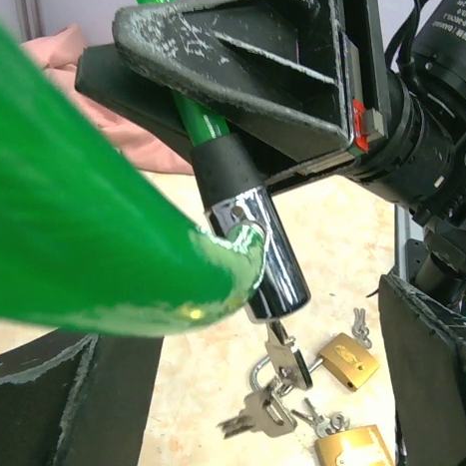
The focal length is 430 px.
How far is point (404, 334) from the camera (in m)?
0.115
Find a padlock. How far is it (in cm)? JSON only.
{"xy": [351, 365], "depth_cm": 47.1}
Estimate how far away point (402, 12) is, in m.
0.662
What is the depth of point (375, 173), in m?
0.224
